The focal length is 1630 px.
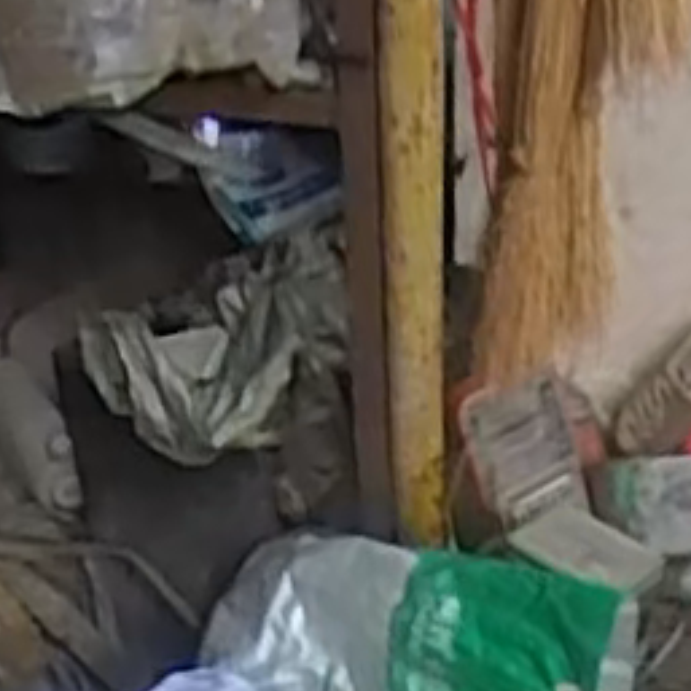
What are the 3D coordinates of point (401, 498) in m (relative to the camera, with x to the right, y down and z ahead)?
(0.054, 0.148, 1.571)

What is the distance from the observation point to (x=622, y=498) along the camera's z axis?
1676 mm

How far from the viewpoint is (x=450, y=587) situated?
145.1cm

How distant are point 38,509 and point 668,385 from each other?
0.838 m

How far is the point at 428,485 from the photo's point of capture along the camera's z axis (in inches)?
62.27

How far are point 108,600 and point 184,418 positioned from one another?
1.307 feet

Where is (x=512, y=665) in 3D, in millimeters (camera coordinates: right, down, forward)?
(147, 282, 1438)

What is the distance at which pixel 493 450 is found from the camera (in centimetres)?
161.9

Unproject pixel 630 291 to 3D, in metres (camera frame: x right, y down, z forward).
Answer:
(0.274, -0.050, 1.621)

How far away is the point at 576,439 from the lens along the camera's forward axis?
173.1 centimetres

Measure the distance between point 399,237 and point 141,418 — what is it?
0.399 metres

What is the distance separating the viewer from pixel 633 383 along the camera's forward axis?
172.8cm

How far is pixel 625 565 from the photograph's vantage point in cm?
153.9

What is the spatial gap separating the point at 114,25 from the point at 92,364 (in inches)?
21.21

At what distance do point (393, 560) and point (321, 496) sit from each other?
11.91 inches

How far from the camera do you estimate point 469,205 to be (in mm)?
1616

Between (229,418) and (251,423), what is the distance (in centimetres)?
3.6

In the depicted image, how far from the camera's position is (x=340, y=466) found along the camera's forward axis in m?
1.805
